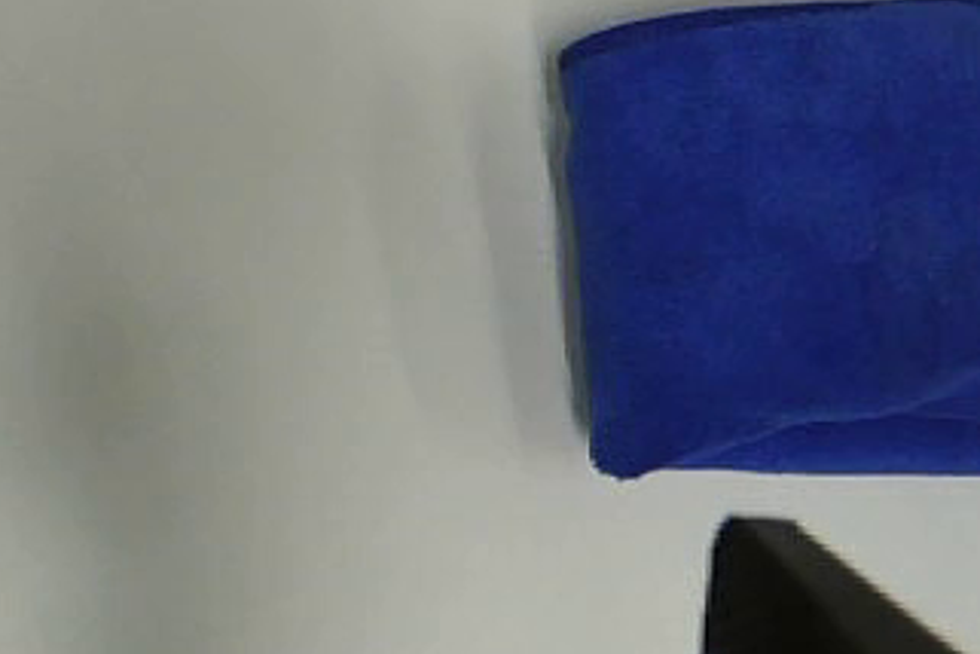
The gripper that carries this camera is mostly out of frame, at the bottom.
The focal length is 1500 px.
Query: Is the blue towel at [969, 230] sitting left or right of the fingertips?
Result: right
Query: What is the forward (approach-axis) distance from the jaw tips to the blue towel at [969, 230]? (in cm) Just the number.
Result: 23.9
